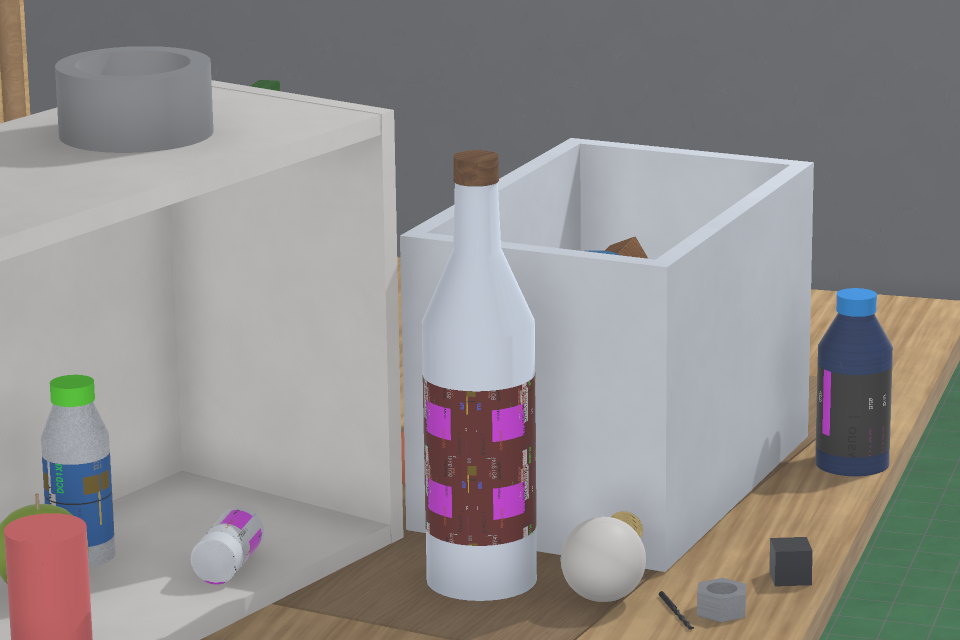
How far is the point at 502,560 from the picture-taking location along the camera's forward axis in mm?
2030

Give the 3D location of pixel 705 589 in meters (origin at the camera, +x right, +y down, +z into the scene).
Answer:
(0.151, 0.180, 2.011)

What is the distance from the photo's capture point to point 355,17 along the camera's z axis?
15.906 feet

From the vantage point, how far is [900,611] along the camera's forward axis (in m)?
3.623

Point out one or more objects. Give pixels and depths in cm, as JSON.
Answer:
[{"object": "bulb", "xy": [604, 557], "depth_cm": 200.0}]

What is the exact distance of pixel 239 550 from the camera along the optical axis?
203.2 cm

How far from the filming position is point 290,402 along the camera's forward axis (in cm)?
216.1

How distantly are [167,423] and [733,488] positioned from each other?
1.375 feet

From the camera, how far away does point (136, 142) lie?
1950 millimetres

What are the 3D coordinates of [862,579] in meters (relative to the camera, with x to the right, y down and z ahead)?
(0.473, 0.321, 3.720)

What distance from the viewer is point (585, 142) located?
2.340m

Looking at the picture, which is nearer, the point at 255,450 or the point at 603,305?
the point at 603,305

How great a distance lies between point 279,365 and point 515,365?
0.767ft

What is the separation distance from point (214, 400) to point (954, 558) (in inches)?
70.04

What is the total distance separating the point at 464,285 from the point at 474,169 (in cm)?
7.8

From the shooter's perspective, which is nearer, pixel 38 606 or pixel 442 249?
pixel 38 606

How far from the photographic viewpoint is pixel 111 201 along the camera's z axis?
1838 mm
